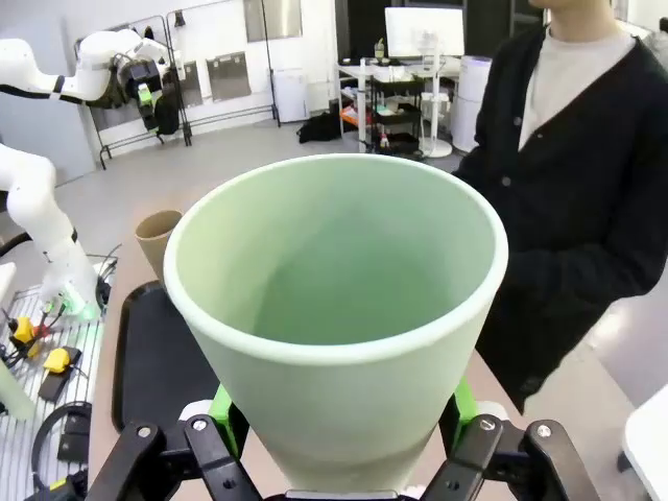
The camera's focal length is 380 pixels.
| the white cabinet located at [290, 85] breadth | 33.1 centimeters |
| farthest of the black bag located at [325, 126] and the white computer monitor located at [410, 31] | the black bag |
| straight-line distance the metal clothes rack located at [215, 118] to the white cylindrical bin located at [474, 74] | 276.7 centimeters |
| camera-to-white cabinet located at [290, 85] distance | 376.8 centimeters |
